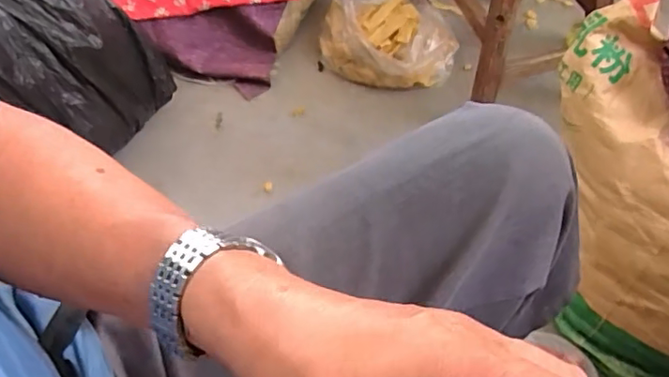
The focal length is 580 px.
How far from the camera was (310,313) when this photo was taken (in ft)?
0.710

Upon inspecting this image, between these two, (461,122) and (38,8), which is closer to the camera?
(461,122)

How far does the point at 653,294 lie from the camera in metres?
0.674

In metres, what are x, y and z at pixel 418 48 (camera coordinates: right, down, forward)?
(0.159, -0.265, 1.077)

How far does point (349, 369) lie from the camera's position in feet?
0.657

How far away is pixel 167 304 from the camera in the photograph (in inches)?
9.34

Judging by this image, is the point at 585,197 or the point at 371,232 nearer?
the point at 371,232

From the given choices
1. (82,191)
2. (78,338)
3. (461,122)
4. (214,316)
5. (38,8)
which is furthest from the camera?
(38,8)

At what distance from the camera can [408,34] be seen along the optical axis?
1059 mm

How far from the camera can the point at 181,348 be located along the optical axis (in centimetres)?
25.0

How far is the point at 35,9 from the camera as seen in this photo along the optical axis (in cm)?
82.5

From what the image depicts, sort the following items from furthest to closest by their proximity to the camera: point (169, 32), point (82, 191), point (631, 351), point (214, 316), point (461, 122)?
point (169, 32)
point (631, 351)
point (461, 122)
point (82, 191)
point (214, 316)

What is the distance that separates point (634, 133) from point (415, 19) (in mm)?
546

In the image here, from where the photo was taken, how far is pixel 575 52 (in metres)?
0.674

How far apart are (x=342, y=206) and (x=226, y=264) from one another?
14.7 centimetres

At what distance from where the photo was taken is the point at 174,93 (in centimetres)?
109.8

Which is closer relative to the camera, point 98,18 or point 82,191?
point 82,191

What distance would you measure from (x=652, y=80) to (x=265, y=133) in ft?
2.150

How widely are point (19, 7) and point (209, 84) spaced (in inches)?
15.71

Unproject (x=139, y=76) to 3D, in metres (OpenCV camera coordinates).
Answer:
(-0.338, -0.194, 0.982)

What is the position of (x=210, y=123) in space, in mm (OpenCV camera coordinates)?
(-235, -124, 1083)

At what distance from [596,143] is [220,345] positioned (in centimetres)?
57.4

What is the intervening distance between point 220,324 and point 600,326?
0.658 m
